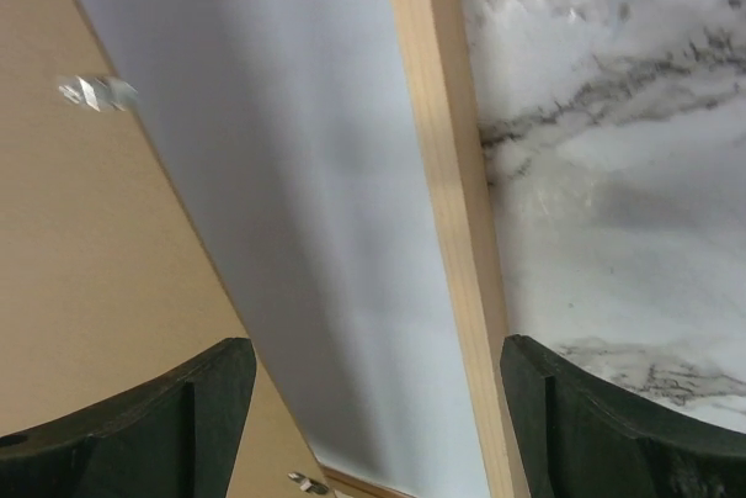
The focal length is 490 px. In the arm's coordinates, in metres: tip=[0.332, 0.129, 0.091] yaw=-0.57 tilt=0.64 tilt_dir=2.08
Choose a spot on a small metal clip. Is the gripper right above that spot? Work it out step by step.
Small metal clip: at (102, 94)
Spot straight below the gripper: (464, 260)
Error right in the picture ~ -0.091 m
Error up in the picture ~ 0.066 m
Picture right, in the arm's axes = (cos(yaw), sin(yaw)) = (cos(-0.57), sin(-0.57)) = (0.842, -0.540)
Picture up, in the arm's axes = (-sin(yaw), cos(yaw)) = (0.540, 0.842)
Move = error right * picture right + error up * picture up = -0.091 * (0.842, -0.540) + 0.066 * (0.540, 0.842) = (-0.041, 0.105) m
Target = tip + move = (0.332, 0.129) + (-0.041, 0.105) = (0.291, 0.234) m
Distance to move = sqrt((-0.041)**2 + 0.105**2) = 0.113 m
Lined up (within 0.02 m)? 0.113 >= 0.02, so no
